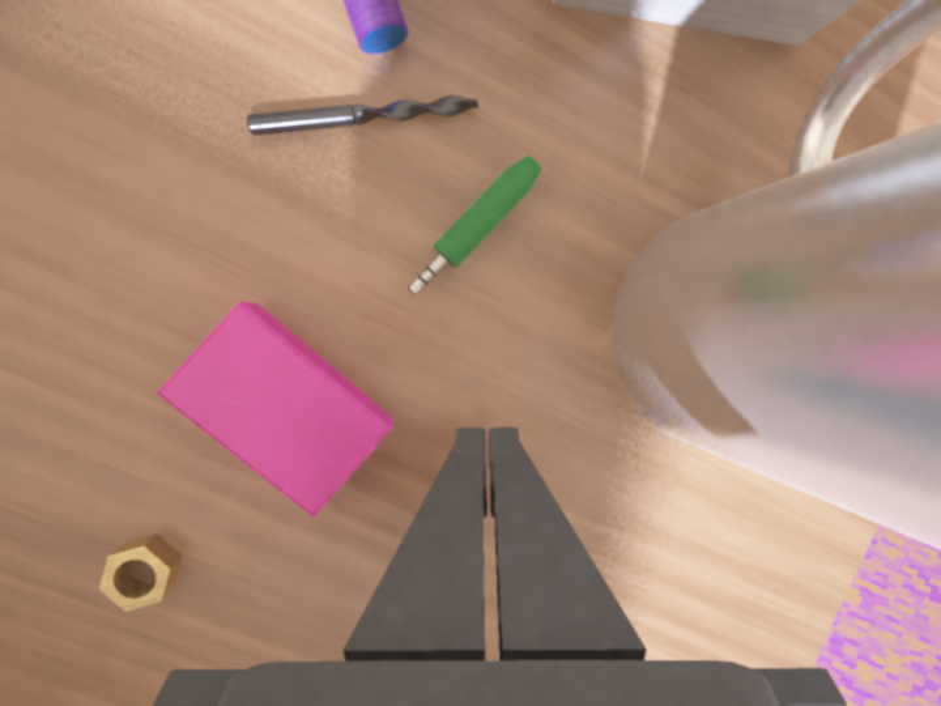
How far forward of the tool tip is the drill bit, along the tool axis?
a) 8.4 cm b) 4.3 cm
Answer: b) 4.3 cm
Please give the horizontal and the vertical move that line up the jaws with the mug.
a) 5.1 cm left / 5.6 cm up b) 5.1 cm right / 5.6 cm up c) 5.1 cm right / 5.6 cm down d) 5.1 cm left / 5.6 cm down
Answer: b) 5.1 cm right / 5.6 cm up
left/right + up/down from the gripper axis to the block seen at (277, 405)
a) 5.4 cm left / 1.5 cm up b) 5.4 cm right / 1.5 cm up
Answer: a) 5.4 cm left / 1.5 cm up
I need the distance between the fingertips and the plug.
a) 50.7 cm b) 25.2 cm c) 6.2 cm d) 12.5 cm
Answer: c) 6.2 cm
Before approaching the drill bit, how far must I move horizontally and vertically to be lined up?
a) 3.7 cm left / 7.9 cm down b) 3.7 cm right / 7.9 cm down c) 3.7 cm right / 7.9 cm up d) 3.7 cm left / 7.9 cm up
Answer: d) 3.7 cm left / 7.9 cm up
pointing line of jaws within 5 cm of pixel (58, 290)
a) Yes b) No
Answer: b) No
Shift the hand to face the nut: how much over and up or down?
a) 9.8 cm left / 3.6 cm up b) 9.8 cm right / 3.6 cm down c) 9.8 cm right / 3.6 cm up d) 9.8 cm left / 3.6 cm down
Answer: d) 9.8 cm left / 3.6 cm down
